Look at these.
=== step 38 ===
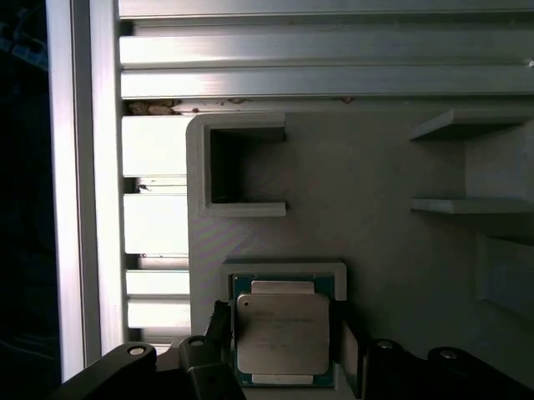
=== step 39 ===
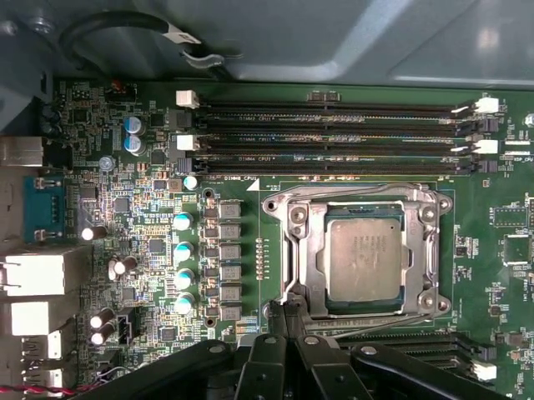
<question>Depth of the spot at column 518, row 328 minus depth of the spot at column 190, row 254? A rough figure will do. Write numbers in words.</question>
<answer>One inch.</answer>
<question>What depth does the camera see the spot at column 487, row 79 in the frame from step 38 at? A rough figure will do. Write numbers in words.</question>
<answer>Six inches.</answer>
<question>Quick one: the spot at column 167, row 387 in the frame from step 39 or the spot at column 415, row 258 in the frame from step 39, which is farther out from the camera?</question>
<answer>The spot at column 415, row 258 in the frame from step 39.</answer>
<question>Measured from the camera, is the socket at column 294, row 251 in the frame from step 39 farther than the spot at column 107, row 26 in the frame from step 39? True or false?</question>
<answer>True.</answer>
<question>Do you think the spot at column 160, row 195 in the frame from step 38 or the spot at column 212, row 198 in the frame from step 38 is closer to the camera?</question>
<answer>The spot at column 212, row 198 in the frame from step 38.</answer>
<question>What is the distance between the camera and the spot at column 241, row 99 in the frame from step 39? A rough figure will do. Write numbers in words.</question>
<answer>Seven inches.</answer>
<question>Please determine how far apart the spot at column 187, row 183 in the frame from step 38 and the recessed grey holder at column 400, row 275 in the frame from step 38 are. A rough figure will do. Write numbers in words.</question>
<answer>Five inches.</answer>
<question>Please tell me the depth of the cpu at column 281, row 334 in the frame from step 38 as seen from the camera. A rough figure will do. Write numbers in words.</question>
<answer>Six inches.</answer>
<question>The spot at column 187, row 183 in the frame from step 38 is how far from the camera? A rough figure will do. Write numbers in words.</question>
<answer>Six inches.</answer>
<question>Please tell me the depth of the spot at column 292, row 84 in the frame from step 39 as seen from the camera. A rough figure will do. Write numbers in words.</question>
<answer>Seven inches.</answer>
